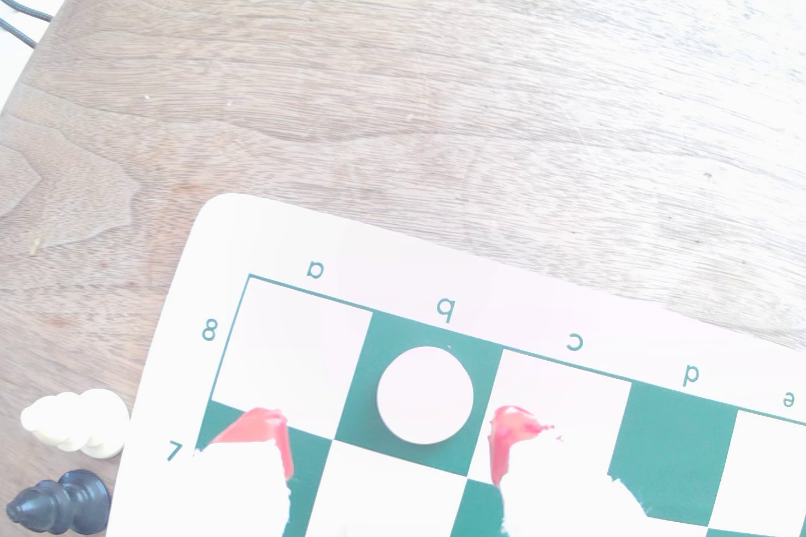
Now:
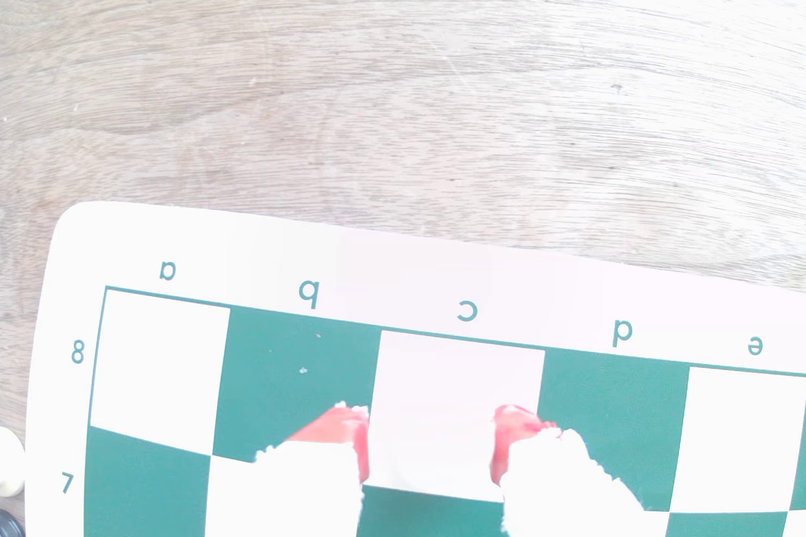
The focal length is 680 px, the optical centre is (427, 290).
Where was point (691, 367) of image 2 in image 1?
[739, 410]
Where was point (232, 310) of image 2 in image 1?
[374, 314]
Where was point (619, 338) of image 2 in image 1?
[688, 379]
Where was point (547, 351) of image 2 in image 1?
[633, 383]
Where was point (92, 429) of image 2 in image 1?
[212, 403]
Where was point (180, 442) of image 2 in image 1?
[303, 425]
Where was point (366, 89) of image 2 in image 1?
[508, 143]
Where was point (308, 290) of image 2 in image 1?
[445, 306]
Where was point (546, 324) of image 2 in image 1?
[634, 360]
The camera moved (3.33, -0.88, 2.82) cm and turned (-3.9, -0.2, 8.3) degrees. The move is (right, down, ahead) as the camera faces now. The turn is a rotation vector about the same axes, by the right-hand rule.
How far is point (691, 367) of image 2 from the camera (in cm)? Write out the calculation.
In image 1: (739, 410)
Lens distortion: too large to triangulate
Depth by eye ≈ 15.3 cm
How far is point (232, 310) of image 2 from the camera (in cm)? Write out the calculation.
In image 1: (374, 314)
Lens distortion: small
Corrected for the turn = (374, 314) rotated by (3.9, 0.2, -8.3) degrees = (377, 275)
Disparity in x = 377 − 232 = 145 px
Pixels from centre = 377 − 427 = -50 px
Depth = (focal length × move right − pixels from centre × move ahead) ÷ disparity = (680 × 3.33 − (-50) × 2.82) ÷ 145 = (2264.4 − (-141)) ÷ 145 = 2405.4 ÷ 145 = 16.6 cm
